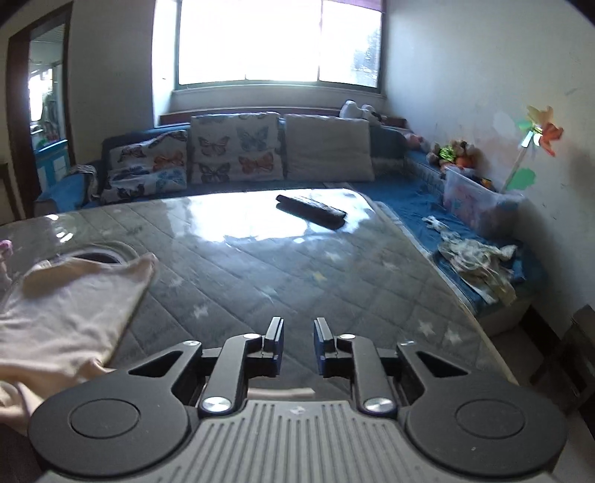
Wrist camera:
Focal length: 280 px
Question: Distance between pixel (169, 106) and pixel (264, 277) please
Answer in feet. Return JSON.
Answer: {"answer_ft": 8.0}

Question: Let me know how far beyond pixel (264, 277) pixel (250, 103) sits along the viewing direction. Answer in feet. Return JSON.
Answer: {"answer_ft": 6.2}

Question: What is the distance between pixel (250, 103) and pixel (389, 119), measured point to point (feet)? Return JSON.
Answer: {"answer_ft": 4.2}

